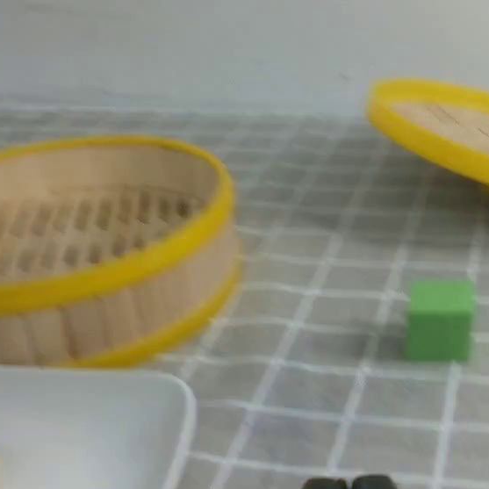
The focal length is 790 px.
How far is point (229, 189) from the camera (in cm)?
50.1
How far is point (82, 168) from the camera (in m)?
0.597
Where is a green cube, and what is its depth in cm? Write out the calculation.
Position in the image: (441, 299)
Edges: (439, 281), (439, 361)
Apparent size = 361 - 281 = 80 px
Physical size ≈ 4.4 cm
Distance from the camera = focal length * physical size / apparent size = 790 * 4.4 / 80 = 43.5 cm
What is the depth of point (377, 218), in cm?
59.6
